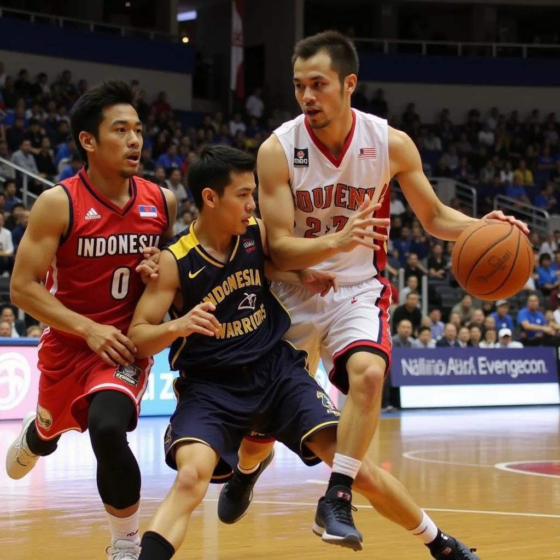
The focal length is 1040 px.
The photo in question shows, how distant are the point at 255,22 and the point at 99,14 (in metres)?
4.38

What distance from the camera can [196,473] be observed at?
421 centimetres

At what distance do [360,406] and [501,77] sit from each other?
2483cm

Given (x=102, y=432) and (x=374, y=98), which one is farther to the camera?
(x=374, y=98)

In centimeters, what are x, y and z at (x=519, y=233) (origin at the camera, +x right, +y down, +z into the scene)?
(117, -23, 509)

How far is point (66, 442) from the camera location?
10.8 meters

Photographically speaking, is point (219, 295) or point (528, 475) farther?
point (528, 475)

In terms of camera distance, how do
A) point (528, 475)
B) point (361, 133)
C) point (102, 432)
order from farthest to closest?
point (528, 475)
point (361, 133)
point (102, 432)

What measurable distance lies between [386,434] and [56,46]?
14.0 m

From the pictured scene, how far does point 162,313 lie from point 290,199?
882 mm

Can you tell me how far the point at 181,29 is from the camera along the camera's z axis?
1242 inches

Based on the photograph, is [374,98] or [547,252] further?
[374,98]

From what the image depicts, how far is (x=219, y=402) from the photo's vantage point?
4.57 meters

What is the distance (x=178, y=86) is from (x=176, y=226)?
1024 centimetres

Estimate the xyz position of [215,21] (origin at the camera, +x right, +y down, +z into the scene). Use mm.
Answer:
(-1754, -6995, 28125)

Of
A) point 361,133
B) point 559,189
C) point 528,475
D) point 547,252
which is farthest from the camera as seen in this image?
point 559,189

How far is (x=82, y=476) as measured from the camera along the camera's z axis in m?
8.12

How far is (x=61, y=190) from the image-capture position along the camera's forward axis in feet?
15.8

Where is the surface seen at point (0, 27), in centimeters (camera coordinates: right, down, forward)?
(-573, -518, 2128)

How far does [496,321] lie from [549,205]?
325 inches

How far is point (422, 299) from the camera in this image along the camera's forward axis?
53.2 feet

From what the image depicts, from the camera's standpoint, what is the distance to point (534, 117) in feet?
89.2

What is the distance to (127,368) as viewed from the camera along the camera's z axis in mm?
4703
